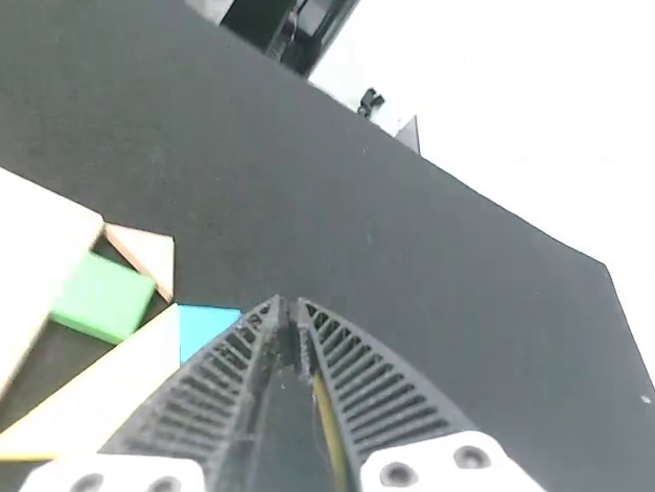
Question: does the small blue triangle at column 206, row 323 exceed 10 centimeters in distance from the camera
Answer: yes

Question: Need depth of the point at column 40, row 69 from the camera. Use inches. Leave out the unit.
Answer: 11.2

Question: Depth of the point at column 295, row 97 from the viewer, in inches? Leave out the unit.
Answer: 16.7

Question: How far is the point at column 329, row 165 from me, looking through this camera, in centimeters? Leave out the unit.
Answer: 39.2

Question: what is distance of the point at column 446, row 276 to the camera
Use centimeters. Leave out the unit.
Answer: 39.3

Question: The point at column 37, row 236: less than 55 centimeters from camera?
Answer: yes

